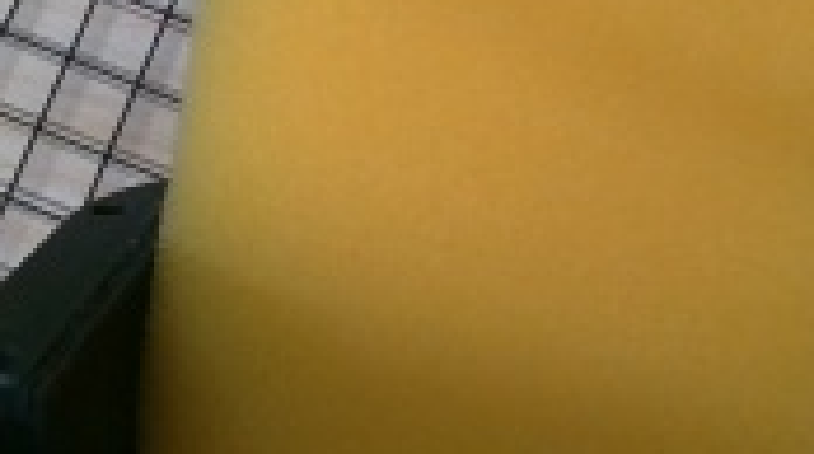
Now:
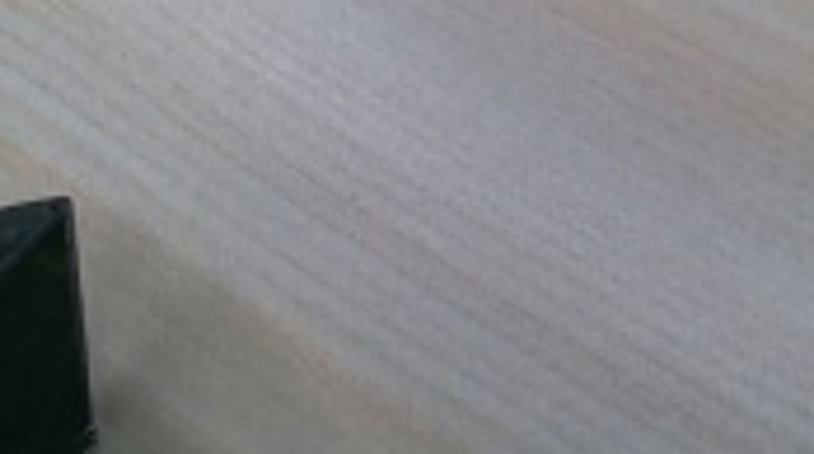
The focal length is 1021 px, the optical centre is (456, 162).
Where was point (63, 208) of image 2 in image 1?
on the gripper
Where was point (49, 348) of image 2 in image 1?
on the gripper
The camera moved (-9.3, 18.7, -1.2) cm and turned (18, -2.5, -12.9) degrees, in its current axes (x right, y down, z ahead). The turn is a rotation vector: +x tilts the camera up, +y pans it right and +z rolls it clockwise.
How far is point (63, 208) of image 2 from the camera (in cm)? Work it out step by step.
Same point in image 1: it moves with the camera, so can't triangulate
Estimated depth ≈ 8.1 cm
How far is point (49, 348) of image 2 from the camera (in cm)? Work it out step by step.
Same point in image 1: it moves with the camera, so can't triangulate
Estimated depth ≈ 7.8 cm
